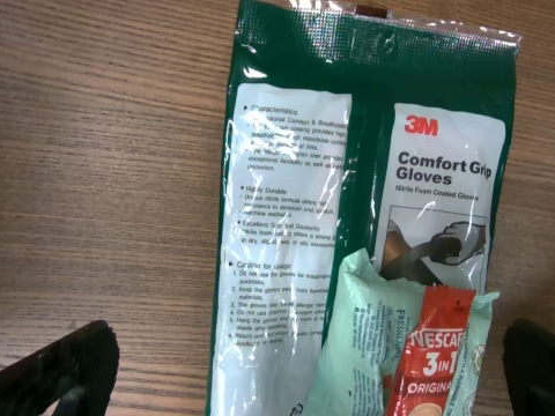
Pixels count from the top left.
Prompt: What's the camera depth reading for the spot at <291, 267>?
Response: ~16.9 cm

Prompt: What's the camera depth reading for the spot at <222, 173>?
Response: ~17.0 cm

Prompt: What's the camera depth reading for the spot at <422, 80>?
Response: ~17.2 cm

